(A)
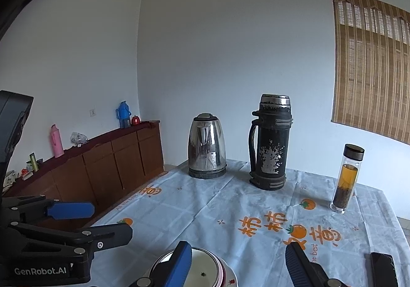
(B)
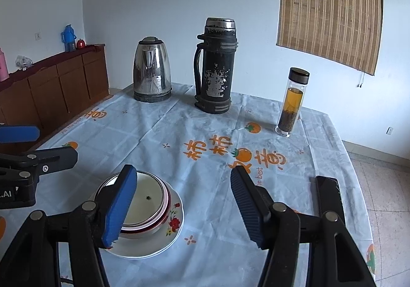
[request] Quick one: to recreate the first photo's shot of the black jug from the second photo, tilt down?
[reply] no
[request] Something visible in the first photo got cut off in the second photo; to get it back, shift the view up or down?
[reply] up
